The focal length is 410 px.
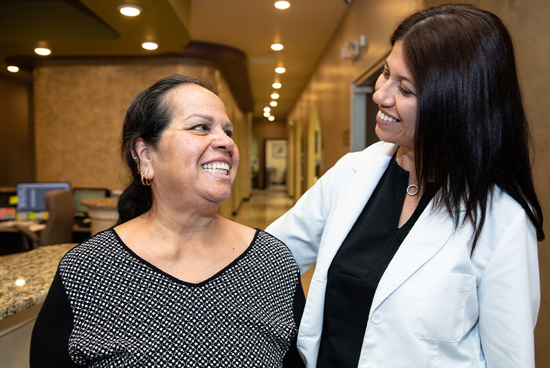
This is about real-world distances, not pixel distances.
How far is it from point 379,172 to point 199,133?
60cm

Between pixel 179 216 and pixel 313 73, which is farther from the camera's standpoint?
pixel 313 73

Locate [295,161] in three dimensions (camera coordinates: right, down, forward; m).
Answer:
(0.73, -0.76, 14.34)

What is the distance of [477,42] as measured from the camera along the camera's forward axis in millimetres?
1005

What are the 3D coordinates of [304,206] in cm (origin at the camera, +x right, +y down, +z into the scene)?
(11, 8, 150)

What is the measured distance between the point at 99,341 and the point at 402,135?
980 millimetres

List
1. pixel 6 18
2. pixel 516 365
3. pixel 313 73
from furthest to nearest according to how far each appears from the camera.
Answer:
pixel 313 73
pixel 6 18
pixel 516 365

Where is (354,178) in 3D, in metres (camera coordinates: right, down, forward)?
(0.26, -0.02, 1.38)

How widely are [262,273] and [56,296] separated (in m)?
0.57

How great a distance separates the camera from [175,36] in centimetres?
512

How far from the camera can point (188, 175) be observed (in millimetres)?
1180

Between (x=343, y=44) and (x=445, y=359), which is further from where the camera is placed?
(x=343, y=44)

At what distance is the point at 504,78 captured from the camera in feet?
3.36

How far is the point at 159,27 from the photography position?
4.73m

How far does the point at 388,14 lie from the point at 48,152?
599cm

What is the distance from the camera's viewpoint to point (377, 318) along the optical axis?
3.67 ft

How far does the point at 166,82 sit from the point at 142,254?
20.5 inches

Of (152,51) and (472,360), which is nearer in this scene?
(472,360)

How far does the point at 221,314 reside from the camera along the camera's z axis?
3.78ft

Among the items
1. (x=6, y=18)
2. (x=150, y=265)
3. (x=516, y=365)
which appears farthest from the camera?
(x=6, y=18)

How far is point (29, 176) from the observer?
1130 centimetres

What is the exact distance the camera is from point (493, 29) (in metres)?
1.01

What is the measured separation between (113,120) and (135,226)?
6.08m
